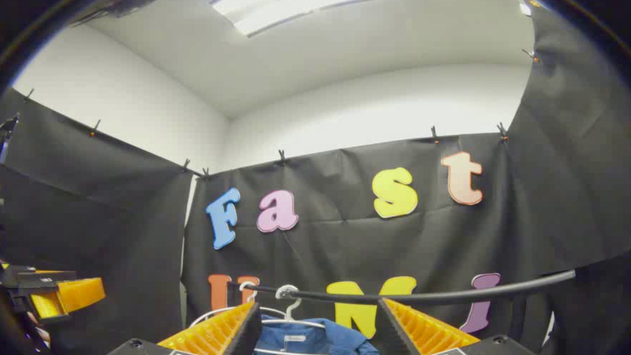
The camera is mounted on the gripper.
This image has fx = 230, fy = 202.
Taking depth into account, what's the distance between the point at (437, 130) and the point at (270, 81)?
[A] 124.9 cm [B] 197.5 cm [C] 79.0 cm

B

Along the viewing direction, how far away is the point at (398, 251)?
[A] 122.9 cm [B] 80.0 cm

B

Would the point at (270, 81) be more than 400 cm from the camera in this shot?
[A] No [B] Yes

A

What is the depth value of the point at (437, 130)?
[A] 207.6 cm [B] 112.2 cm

B

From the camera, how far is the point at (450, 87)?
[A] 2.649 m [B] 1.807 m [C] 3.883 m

B

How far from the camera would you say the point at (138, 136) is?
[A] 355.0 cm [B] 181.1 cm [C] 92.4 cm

B

